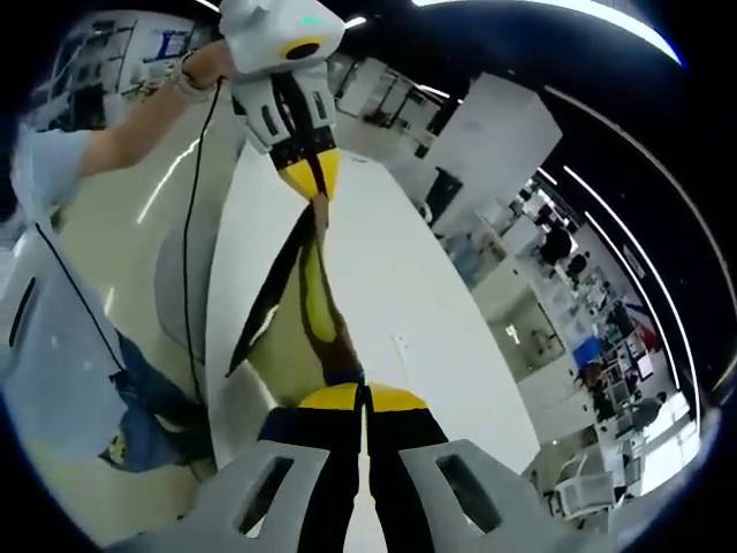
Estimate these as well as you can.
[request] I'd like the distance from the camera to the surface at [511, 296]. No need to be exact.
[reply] Roughly 85in.
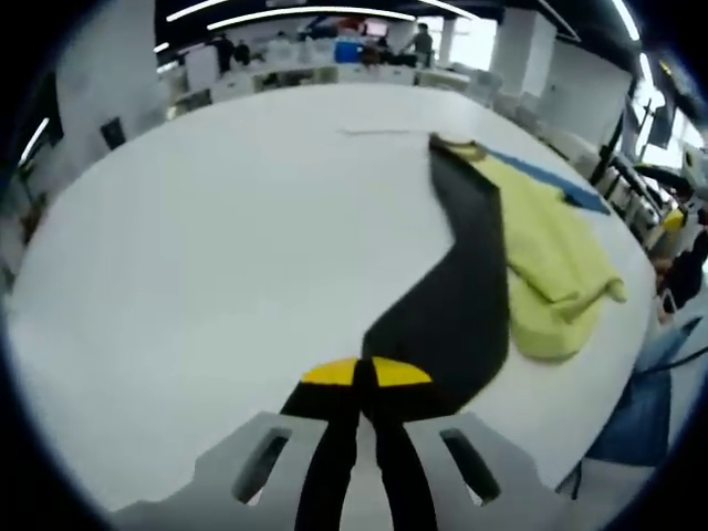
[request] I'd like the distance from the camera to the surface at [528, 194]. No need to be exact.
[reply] Roughly 12in.
